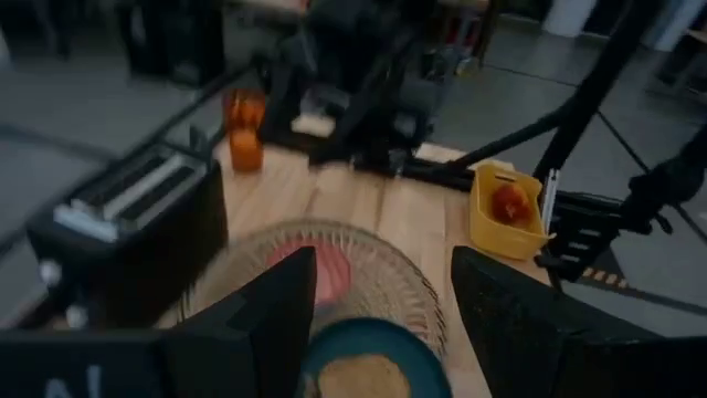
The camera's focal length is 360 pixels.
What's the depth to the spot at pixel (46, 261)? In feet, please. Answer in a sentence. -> As far as I can tell, the spot at pixel (46, 261) is 1.3 feet from the camera.
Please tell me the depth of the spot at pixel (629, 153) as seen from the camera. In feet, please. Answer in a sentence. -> The range from the camera to the spot at pixel (629, 153) is 10.6 feet.
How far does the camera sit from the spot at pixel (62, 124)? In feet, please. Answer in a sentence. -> The distance between the camera and the spot at pixel (62, 124) comes out to 7.4 feet.
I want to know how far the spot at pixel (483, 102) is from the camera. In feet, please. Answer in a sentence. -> The spot at pixel (483, 102) has a depth from the camera of 11.9 feet.
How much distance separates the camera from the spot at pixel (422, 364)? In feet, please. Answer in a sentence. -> The distance from the camera to the spot at pixel (422, 364) is 1.5 feet.
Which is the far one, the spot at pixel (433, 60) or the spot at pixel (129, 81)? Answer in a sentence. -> From the camera's viewpoint, the farther of the spot at pixel (433, 60) and the spot at pixel (129, 81) is the spot at pixel (433, 60).
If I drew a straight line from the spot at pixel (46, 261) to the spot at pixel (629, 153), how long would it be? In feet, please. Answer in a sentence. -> The Euclidean distance from the spot at pixel (46, 261) to the spot at pixel (629, 153) measures 13.3 feet.
